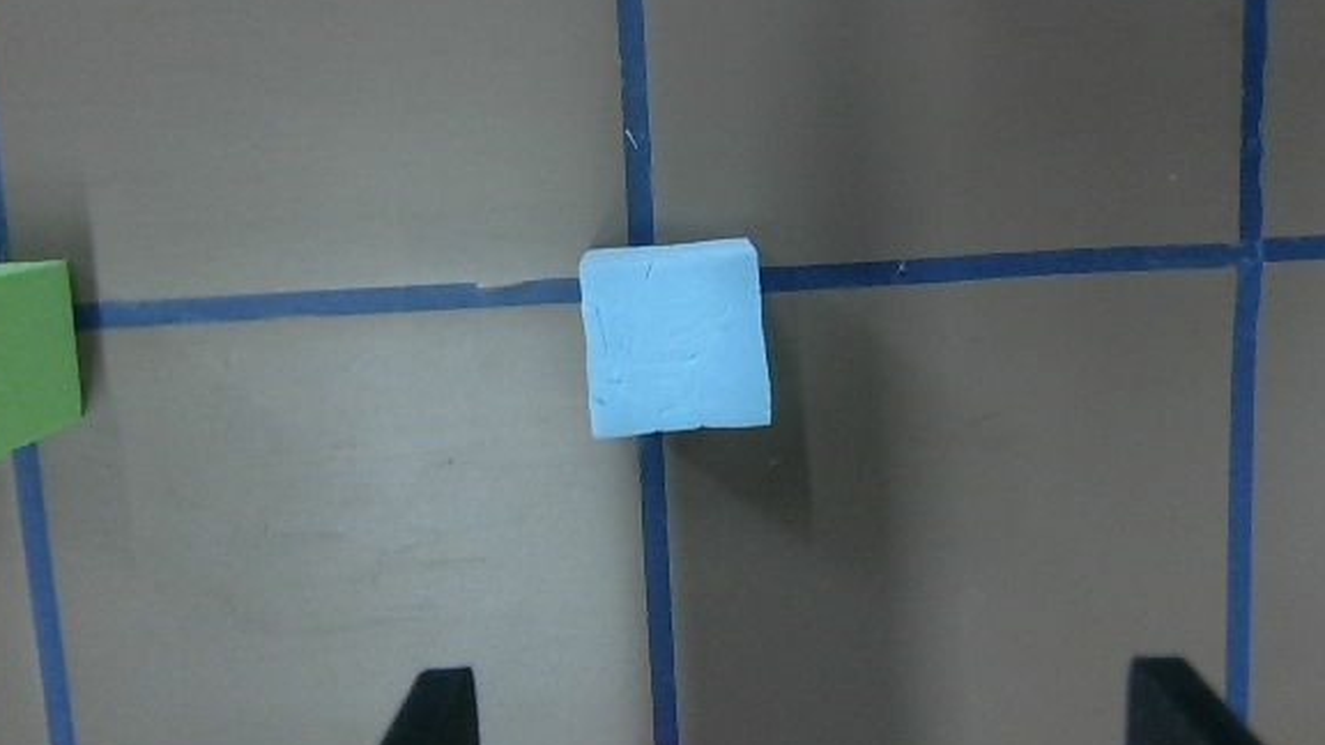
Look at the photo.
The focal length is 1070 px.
1. How far should the jaws open to grab the block at pixel (672, 311)? Reply in plain English.
The estimated width of the block at pixel (672, 311) is 5.8 cm.
2. What is the distance between the camera and the block at pixel (672, 311)? Reply in plain English.
The block at pixel (672, 311) has a depth from the camera of 35.4 cm.
